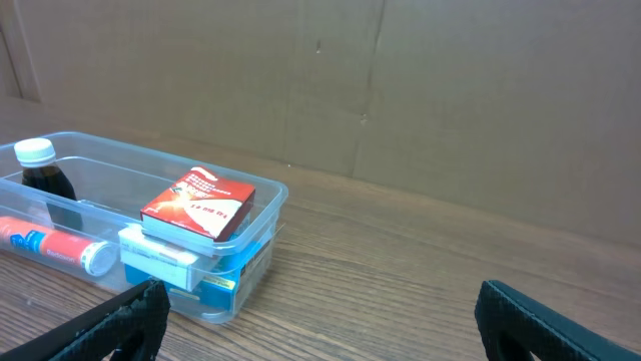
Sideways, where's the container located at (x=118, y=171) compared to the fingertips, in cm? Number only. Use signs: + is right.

-26.2

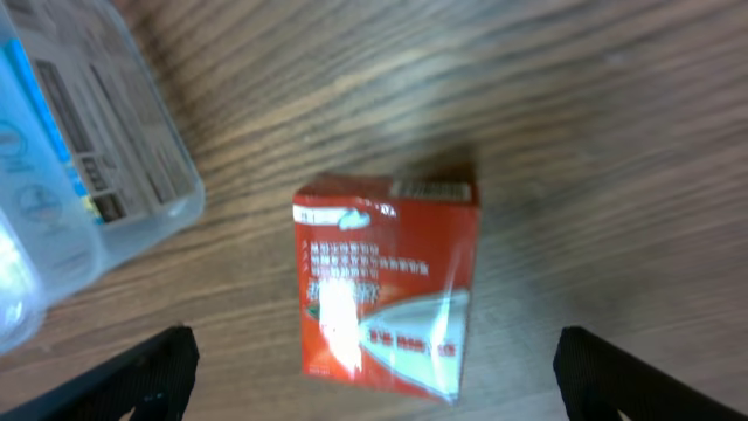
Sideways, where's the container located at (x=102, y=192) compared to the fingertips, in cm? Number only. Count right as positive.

-9.3

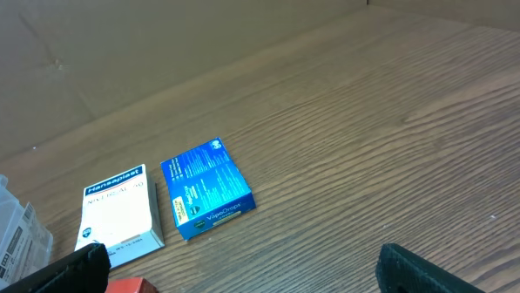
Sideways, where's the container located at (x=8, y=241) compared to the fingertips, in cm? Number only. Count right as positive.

-22.2

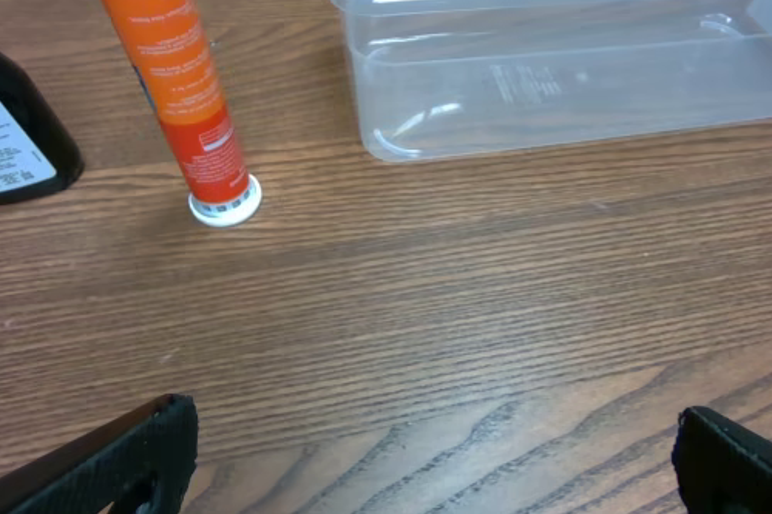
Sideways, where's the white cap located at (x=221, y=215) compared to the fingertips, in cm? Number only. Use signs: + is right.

-10.0

